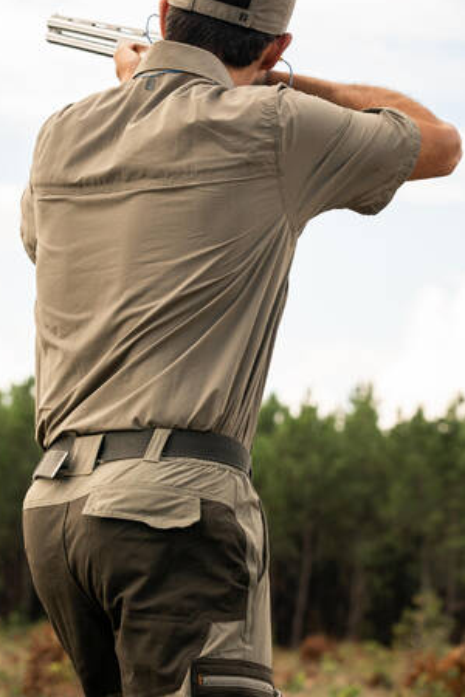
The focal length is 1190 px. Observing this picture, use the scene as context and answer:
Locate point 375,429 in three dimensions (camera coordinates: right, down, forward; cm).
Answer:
(374, 212, 3099)

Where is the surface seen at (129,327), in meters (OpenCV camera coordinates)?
(-0.20, -0.04, 2.25)

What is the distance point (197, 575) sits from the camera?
2.12 meters

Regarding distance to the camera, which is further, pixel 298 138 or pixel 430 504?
pixel 430 504

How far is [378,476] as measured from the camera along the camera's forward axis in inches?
1193

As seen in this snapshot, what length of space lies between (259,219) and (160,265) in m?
0.21

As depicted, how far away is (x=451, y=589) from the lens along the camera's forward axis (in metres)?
28.4

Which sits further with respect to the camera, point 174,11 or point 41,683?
point 41,683

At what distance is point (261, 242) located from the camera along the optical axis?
7.50 feet

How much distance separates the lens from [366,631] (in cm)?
3088

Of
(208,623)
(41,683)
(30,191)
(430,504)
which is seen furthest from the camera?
(430,504)

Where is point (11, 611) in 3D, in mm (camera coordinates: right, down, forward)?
(-6113, 7266, 32524)

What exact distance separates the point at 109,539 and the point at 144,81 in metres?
0.92

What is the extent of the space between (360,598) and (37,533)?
2927cm

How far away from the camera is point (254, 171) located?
2.27 meters

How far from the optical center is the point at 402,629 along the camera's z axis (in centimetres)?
2165

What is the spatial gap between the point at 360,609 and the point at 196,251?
29.4m

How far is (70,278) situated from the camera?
238cm

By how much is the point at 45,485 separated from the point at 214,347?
0.45 m

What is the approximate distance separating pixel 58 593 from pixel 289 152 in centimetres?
97

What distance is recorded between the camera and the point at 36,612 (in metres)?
33.3

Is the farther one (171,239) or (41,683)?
(41,683)

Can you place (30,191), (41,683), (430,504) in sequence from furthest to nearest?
1. (430,504)
2. (41,683)
3. (30,191)
